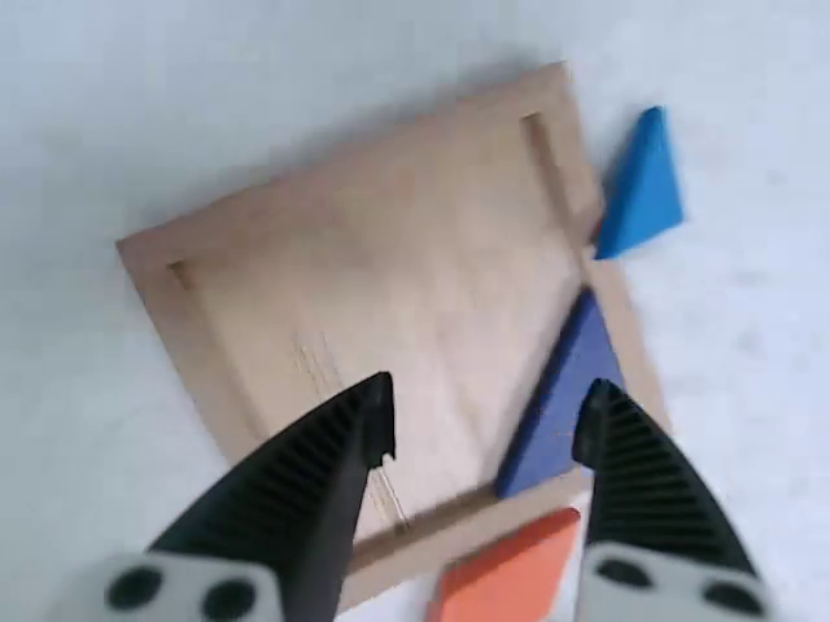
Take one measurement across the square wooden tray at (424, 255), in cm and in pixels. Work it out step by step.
Real span ≈ 12.2 cm
Edge pixels: (211, 432), (614, 266)
Span in the image = √((614 − 211)² + (432 − 266)²) = 436 px
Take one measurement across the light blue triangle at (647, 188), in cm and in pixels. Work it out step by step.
Real span ≈ 1.9 cm
Edge pixels: (616, 179), (680, 199)
Span in the image = √((680 − 616)² + (199 − 179)²) = 67 px
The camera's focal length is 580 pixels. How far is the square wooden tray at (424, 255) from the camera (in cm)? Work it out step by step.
Depth = focal length × real span / span in the image = 580 × 12.2 / 436 = 16.2 cm
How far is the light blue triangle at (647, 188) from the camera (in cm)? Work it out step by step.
Depth = focal length × real span / span in the image = 580 × 1.9 / 67 = 16.4 cm
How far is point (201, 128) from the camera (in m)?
0.144
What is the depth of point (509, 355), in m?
0.168
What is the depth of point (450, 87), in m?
0.151
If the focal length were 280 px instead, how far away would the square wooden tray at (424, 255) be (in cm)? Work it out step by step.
Depth = focal length × real span / span in the image = 280 × 12.2 / 436 = 7.8 cm
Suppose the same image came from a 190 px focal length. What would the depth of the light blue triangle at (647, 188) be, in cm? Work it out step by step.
Depth = focal length × real span / span in the image = 190 × 1.9 / 67 = 5.4 cm
